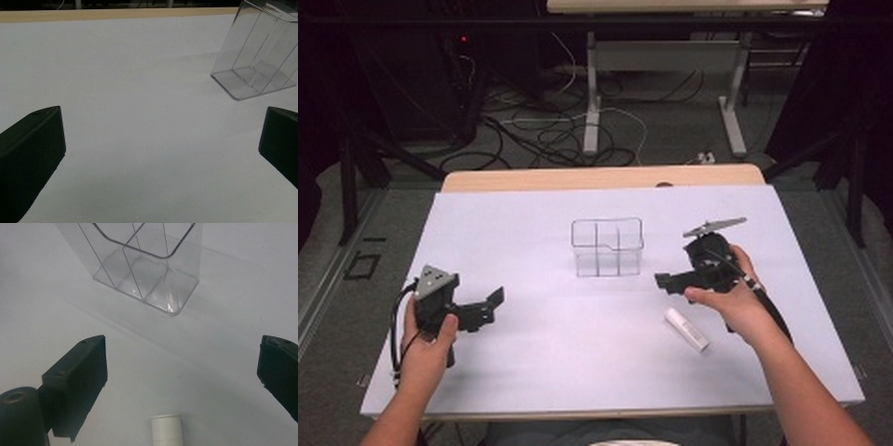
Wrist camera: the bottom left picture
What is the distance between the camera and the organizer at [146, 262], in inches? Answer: 6.1
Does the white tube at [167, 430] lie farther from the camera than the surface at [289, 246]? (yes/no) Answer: No.
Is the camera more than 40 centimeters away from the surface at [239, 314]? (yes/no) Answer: No.
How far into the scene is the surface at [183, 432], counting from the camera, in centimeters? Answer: 17.2
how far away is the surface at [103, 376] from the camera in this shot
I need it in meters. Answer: 0.096
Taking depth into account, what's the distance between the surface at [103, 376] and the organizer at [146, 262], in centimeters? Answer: 9.7
